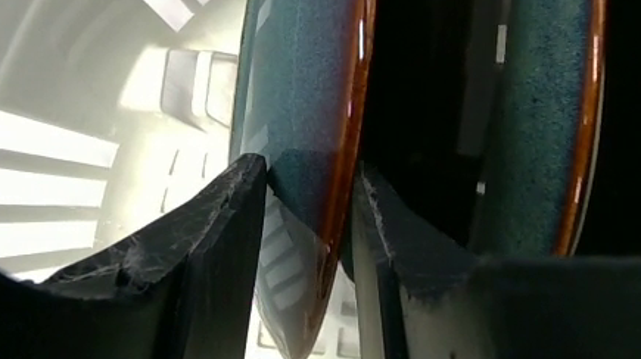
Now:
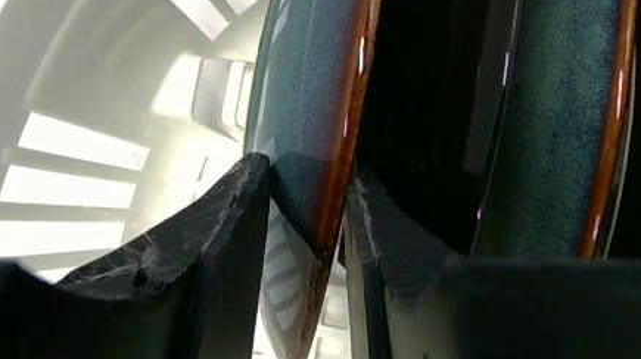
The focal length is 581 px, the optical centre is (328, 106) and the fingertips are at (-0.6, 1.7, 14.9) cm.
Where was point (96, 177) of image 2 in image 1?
[66, 175]
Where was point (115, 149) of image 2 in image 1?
[84, 146]
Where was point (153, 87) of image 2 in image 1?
[120, 81]
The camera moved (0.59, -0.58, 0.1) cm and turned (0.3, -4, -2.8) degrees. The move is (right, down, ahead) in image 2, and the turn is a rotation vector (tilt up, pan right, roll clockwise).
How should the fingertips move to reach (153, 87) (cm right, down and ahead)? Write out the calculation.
In image 1: (120, 81)
Lens distortion: small, but the parallax is too slight for a reliable depth
Depth ~ 30.3 cm
Right of the camera = (x - centre x) * depth / focal length = (153 - 328) * 30.3 / 581 = -9.1 cm
Down from the camera = (y - centre y) * depth / focal length = (87 - 106) * 30.3 / 581 = -1.0 cm
From the fingertips = (right, down, depth) - fingertips = (-9.1, -1.0, 30.3) - (-0.6, 1.7, 14.9) = (-8.5, -2.7, 15.4) cm
Between the fingers? no
